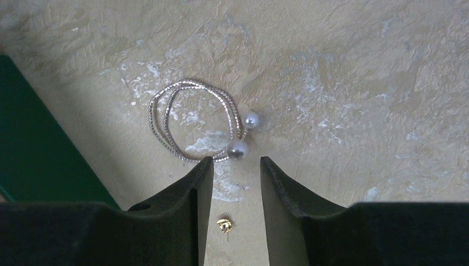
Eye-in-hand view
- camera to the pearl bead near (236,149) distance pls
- Its depth is about 6.7 inches.
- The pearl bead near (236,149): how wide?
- Looks like 0.6 inches.
